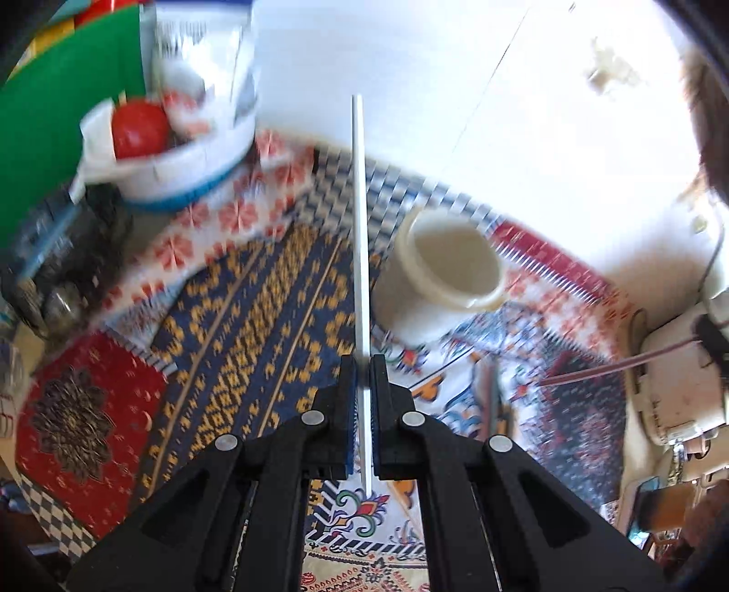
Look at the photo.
From the camera's viewpoint, is the spot at (376, 511) closer in than the spot at (596, 278)? Format: JSON

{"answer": true}

Looking at this photo, is the spot at (137, 357) farther from the camera than the spot at (589, 168)? Format: JSON

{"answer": false}

Which sits closer to the camera, the spot at (203, 365) or the spot at (455, 461), in this frame? Format: JSON

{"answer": "spot at (455, 461)"}

Find the distance between the spot at (387, 496) and the spot at (455, 461). Report lengths in mm. Format: JSON

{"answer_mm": 177}

